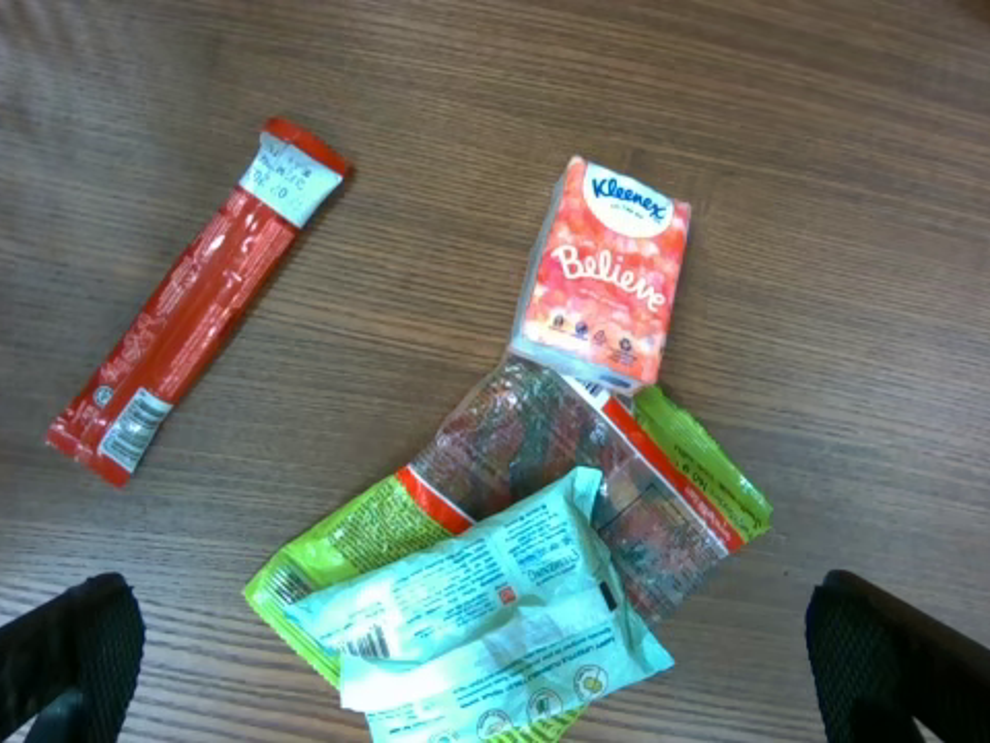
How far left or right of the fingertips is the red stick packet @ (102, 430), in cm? Left by 14.2 centimeters
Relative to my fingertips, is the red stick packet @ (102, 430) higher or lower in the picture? Higher
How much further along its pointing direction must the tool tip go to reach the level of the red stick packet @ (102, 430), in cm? 14.5 centimeters
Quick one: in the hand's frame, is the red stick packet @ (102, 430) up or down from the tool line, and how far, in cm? Down by 5.7 centimeters
